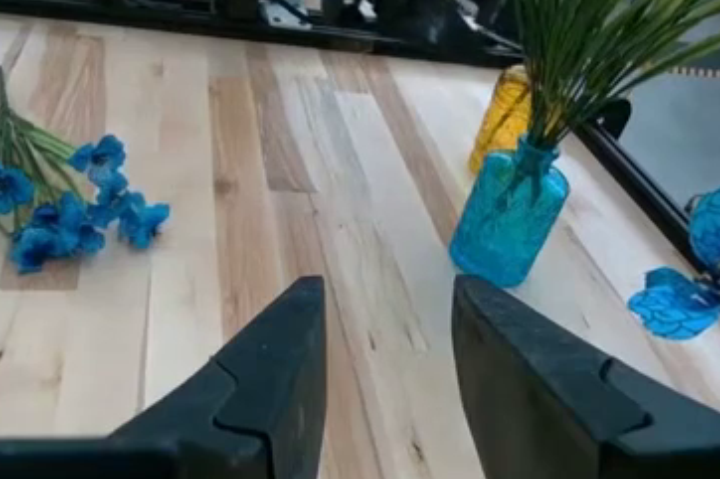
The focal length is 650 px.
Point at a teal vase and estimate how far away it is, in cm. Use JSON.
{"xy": [516, 199], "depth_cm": 44.7}
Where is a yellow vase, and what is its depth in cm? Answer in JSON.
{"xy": [508, 114], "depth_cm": 56.1}
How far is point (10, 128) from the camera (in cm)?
43.9
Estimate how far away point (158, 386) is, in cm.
34.9
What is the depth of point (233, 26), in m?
0.73
